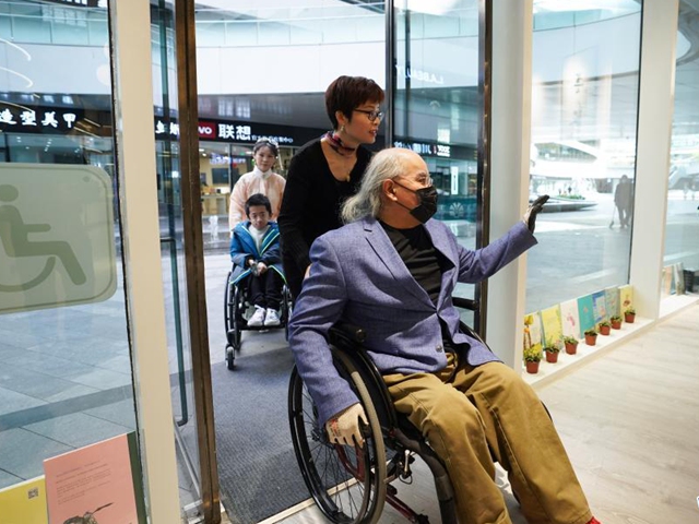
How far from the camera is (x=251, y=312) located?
3688 millimetres

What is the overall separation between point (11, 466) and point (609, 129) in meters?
4.22

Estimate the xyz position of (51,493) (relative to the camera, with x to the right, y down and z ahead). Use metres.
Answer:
(-0.74, 0.58, 1.32)

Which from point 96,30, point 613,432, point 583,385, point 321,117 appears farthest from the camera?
point 321,117

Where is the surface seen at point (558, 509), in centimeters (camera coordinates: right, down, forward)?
(59, 69, 139)

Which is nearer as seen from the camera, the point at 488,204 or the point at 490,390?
the point at 490,390

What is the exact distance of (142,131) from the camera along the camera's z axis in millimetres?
1361

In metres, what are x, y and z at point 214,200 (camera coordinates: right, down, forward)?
(-2.03, -0.93, 7.86)

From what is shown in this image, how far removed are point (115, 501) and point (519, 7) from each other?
8.10ft

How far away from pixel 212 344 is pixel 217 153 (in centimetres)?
428

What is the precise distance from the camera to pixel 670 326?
4.09 meters

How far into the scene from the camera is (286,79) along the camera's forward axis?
258 inches

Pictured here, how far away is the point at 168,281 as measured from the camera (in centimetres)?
168

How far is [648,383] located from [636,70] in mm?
2607

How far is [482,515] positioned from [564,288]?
2648mm

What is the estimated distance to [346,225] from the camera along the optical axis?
5.50 feet

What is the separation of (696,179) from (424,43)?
3.77 meters

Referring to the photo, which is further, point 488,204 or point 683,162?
point 683,162

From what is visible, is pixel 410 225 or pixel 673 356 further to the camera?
pixel 673 356

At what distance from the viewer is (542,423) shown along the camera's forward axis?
1475 mm

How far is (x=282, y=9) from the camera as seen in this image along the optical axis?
5.84 metres

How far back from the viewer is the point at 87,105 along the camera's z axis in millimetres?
1338

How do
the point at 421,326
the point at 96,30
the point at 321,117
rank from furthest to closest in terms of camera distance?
the point at 321,117 → the point at 421,326 → the point at 96,30
